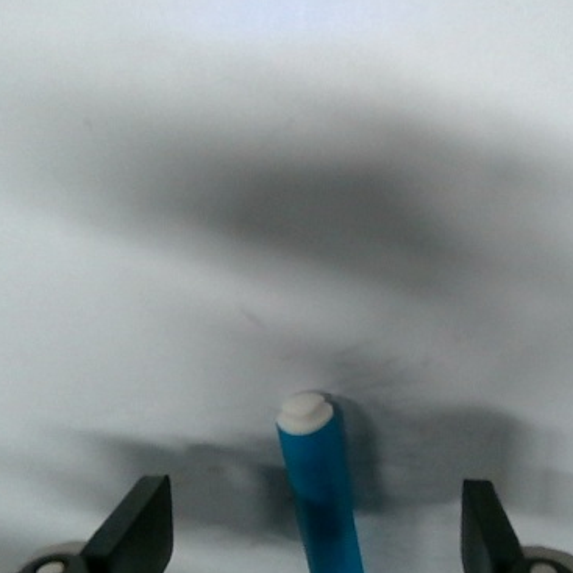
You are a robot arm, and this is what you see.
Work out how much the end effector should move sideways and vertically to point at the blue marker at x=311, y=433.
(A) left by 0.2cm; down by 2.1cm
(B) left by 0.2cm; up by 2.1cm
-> B
